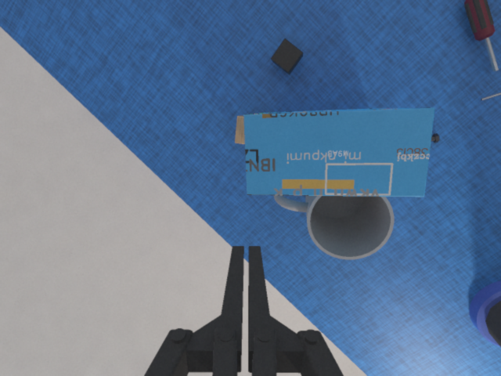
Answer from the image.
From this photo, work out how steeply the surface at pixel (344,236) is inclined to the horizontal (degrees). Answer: 90°
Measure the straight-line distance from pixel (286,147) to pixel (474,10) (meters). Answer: 0.269 m
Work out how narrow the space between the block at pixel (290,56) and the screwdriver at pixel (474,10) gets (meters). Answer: 0.166 m
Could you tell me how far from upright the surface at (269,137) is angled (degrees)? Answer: 90°
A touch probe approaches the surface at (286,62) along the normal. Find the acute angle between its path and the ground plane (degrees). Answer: 90°
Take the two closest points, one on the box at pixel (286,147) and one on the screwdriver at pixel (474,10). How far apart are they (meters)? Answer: 0.120 m
